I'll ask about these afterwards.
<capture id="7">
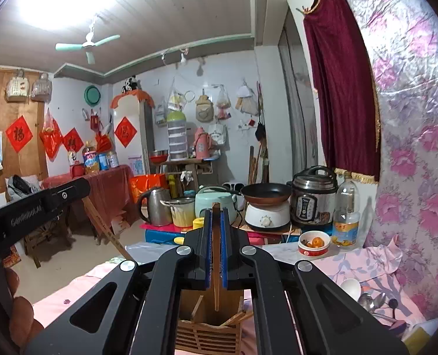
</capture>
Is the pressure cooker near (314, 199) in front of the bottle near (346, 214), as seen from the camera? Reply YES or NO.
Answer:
NO
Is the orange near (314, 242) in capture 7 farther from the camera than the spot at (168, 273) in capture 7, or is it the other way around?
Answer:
the orange near (314, 242) in capture 7
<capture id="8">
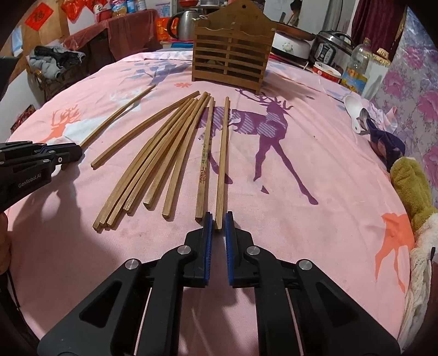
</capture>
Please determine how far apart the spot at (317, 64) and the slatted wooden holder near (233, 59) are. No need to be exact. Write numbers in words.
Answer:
forty-seven centimetres
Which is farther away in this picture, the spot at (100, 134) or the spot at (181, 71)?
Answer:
the spot at (181, 71)
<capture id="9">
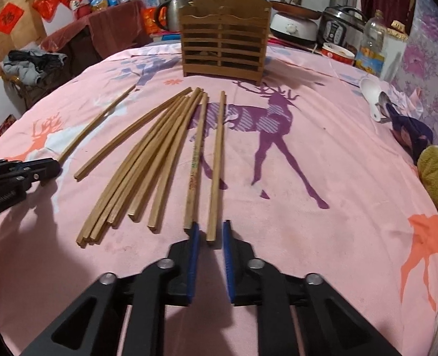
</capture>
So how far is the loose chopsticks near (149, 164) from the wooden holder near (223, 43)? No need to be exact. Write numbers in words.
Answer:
twenty-four centimetres
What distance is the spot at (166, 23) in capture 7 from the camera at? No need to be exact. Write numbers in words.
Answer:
one hundred twenty-five centimetres
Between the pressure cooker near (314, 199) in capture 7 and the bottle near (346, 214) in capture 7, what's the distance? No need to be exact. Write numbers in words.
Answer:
twenty centimetres
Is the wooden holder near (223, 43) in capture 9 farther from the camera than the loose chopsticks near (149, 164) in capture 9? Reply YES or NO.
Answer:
YES
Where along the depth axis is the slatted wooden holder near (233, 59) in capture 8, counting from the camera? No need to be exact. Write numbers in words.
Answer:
twenty-six centimetres
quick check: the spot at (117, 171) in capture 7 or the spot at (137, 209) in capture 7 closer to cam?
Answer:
the spot at (137, 209) in capture 7
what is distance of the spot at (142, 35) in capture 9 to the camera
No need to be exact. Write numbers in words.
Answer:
one hundred fifty-four centimetres
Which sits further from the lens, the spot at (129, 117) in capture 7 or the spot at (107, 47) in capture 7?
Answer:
the spot at (129, 117) in capture 7
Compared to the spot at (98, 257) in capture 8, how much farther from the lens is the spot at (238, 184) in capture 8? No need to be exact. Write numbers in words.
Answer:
six centimetres
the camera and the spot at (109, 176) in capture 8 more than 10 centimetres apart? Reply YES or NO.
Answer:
YES
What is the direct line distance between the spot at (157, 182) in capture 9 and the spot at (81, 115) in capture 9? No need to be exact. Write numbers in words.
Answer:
twenty centimetres
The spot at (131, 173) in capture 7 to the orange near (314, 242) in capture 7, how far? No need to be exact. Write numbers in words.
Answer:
two hundred twelve centimetres
